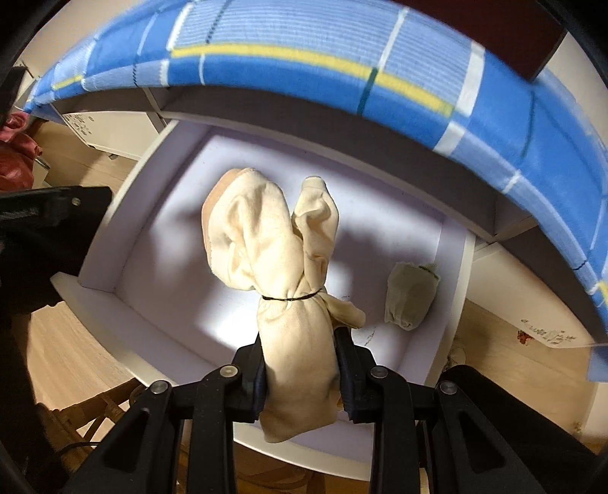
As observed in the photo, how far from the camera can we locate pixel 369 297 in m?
0.26

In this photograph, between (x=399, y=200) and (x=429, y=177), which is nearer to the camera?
(x=429, y=177)

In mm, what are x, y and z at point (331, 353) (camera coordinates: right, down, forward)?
(11, 36, 91)

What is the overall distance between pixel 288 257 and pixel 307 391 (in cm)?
5.5

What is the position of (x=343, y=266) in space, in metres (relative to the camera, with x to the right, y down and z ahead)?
(0.045, 0.001, 0.264)

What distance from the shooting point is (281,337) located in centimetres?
8.6

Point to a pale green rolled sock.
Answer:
(410,296)

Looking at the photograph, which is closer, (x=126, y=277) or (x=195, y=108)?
(x=195, y=108)

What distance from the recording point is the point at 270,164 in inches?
11.46

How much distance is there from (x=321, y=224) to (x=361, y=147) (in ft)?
0.42

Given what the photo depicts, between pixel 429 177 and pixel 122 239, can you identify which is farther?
pixel 122 239

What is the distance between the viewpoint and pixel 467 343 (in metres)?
0.32

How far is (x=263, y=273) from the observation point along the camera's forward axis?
9.1 cm

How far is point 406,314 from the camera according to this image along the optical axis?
0.23 meters

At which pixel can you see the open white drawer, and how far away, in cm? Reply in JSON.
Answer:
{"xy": [133, 304], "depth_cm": 25.0}

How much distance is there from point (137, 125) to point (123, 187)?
152 millimetres

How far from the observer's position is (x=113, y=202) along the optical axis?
0.647 feet

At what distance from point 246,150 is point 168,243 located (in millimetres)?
167

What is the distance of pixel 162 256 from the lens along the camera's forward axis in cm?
26.4
